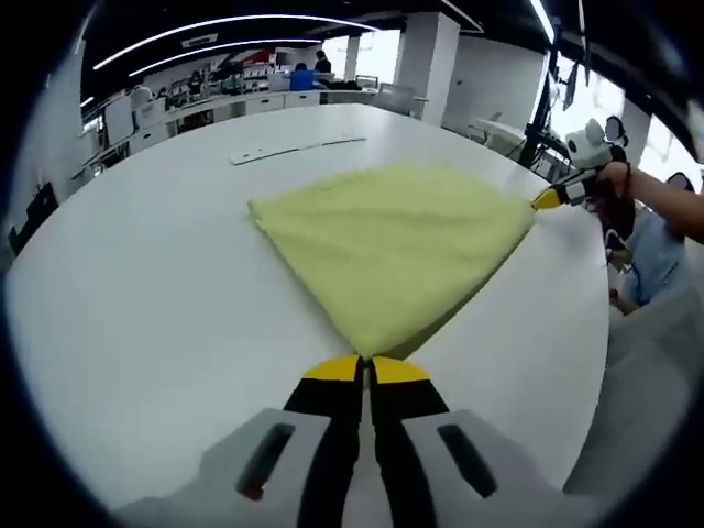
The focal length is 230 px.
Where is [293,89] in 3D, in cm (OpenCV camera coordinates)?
(-73.5, -179.2, 189.6)

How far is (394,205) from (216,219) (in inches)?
7.91

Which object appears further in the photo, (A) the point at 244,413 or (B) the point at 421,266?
(B) the point at 421,266

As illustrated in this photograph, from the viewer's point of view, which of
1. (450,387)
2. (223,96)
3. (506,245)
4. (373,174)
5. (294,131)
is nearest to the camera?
(450,387)

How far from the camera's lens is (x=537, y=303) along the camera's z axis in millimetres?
174

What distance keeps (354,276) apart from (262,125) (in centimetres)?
62.7

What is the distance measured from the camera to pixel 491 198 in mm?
310

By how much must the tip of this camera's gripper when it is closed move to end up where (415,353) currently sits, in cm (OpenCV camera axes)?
(3.6, 0.9, 1.2)

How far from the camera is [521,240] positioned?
9.80 inches

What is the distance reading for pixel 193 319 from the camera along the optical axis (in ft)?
0.434

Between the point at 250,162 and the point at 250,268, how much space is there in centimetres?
26.1

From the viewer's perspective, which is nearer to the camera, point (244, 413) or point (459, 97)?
point (244, 413)

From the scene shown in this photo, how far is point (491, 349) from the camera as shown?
14.0cm

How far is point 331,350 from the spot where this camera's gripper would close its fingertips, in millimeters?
20

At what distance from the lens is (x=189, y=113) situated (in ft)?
4.320

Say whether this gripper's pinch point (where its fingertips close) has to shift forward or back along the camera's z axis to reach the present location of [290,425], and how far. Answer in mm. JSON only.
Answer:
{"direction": "back", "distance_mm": 69}

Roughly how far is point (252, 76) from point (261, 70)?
9.92 inches

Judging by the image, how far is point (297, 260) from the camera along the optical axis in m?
0.182

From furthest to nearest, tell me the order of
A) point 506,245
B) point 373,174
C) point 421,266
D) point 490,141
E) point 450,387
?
point 490,141 → point 373,174 → point 506,245 → point 421,266 → point 450,387

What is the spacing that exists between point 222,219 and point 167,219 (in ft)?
0.307

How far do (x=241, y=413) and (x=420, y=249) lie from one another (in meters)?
0.187

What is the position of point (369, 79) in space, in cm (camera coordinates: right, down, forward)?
(12.0, -337.1, 341.3)

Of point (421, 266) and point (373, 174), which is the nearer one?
point (421, 266)

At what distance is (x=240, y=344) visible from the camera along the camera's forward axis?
0.127 metres

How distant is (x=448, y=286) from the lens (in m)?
0.173

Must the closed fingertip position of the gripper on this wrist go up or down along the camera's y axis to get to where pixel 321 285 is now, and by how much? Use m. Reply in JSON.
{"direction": "up", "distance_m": 0.032}

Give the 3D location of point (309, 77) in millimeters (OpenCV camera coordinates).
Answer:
(-555, -1901, 1836)
